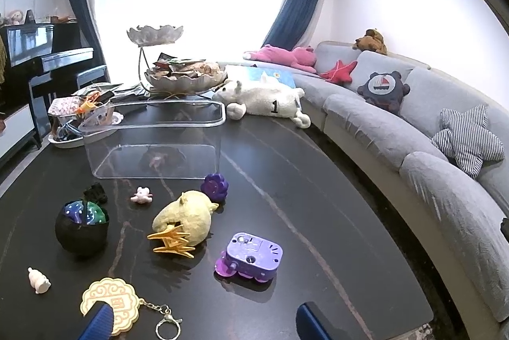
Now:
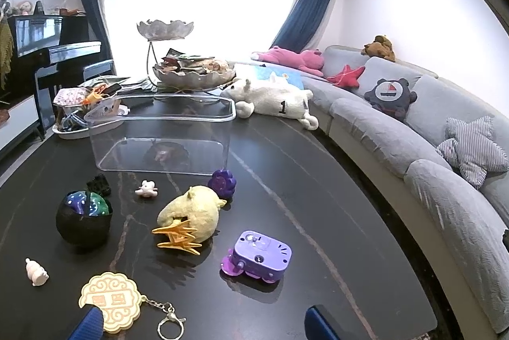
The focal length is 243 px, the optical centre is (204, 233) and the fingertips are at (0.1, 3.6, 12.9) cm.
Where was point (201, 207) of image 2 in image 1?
[193, 211]
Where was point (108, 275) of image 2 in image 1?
[107, 280]
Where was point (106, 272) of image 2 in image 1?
[105, 278]
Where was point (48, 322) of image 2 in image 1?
[53, 328]
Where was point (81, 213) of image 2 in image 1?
[78, 222]
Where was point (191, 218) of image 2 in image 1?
[184, 223]
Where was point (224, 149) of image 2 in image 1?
[216, 152]
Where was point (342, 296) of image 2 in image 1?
[334, 293]
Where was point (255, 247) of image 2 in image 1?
[247, 248]
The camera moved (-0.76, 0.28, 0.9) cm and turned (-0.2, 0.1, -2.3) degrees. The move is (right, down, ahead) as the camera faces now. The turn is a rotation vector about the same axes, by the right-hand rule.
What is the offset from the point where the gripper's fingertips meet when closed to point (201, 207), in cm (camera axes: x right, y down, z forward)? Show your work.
Same point in image 1: (193, 211)
Lens distortion: small
Without the rotation = (193, 211) rotated by (0.2, -0.1, 2.3) degrees = (193, 210)
Parallax in x = 193 - 201 = -8 px, too small to triangulate
Estimated depth: about 23.6 cm
Right of the camera = (x - centre x) * depth / focal length = (201 - 204) * 23.6 / 243 = -0.3 cm
Down from the camera = (y - centre y) * depth / focal length = (207 - 233) * 23.6 / 243 = -2.5 cm
Offset = (right, down, depth) - fingertips = (-0.3, -2.5, 23.6) - (0.1, 3.6, 12.9) = (-0.4, -6.1, 10.7) cm
Between the fingers? no
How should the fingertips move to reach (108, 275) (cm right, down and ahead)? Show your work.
Same point in image 1: (107, 280)
Lens distortion: small
Without the rotation = (107, 280) rotated by (0.2, -0.1, 2.3) degrees = (105, 275)
Parallax in x = 105 - 108 = -3 px, too small to triangulate
Estimated depth: about 21.0 cm
Right of the camera: about -8.9 cm
Down from the camera: about 3.9 cm
Offset = (right, down, depth) - fingertips = (-8.9, 3.9, 21.0) - (0.1, 3.6, 12.9) = (-9.0, 0.3, 8.1) cm
Between the fingers? no
